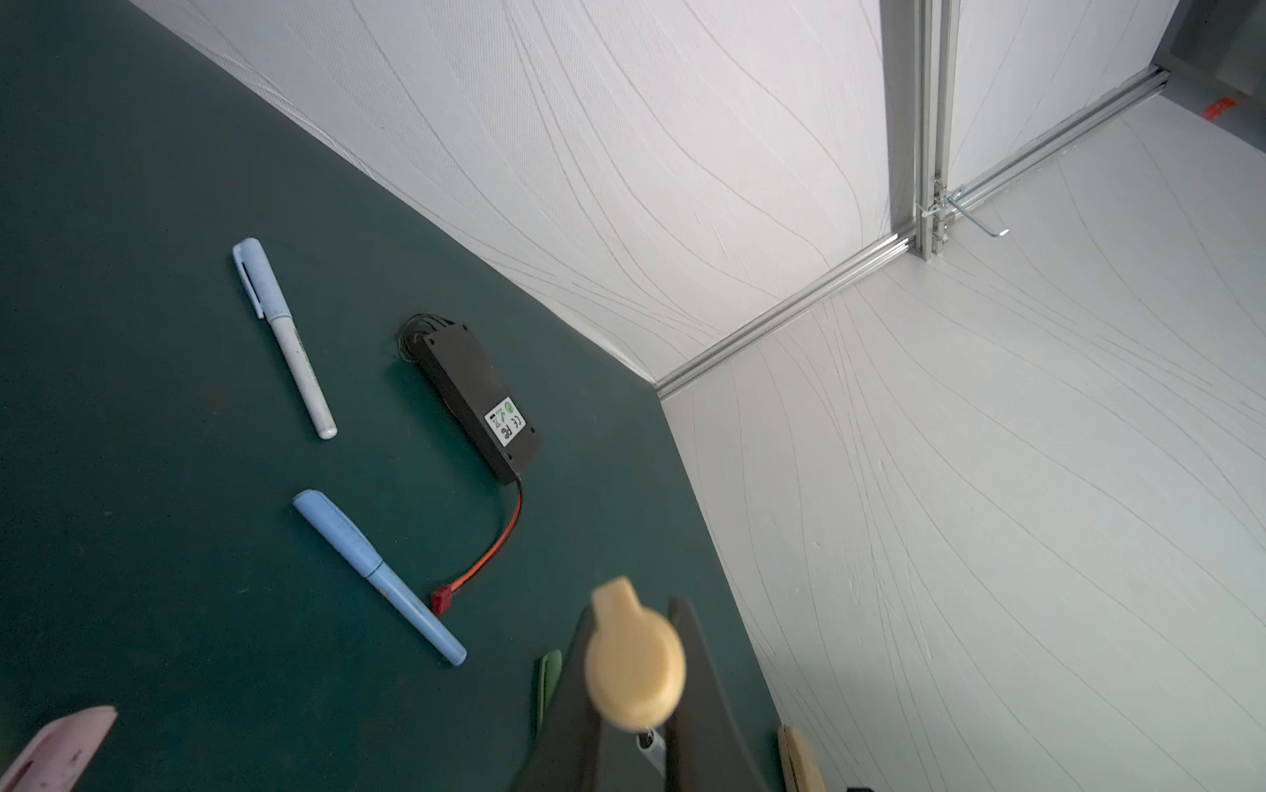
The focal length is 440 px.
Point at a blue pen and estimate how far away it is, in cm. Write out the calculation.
Pixel: (327, 518)
Edges: (302, 492), (463, 660)
Size in the image = sqrt((463 - 302)^2 + (660 - 492)^2) = 233 px
Real size ≈ 13.7 cm
Depth = focal length * real size / size in the image = 440 * 13.7 / 233 = 25.9 cm
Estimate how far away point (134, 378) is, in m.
0.219
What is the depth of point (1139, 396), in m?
0.609
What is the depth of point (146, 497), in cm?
20.1
